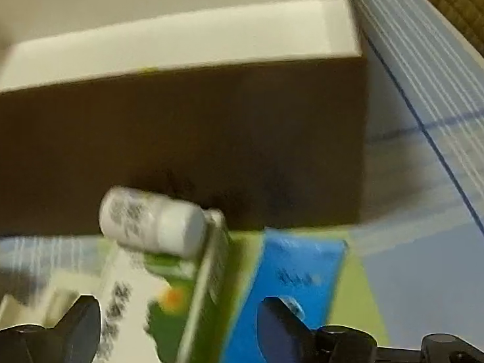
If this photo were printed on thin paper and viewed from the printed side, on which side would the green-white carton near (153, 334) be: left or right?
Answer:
left
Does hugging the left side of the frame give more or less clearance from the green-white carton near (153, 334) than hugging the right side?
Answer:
less
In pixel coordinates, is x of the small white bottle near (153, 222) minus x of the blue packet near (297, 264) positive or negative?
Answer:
negative
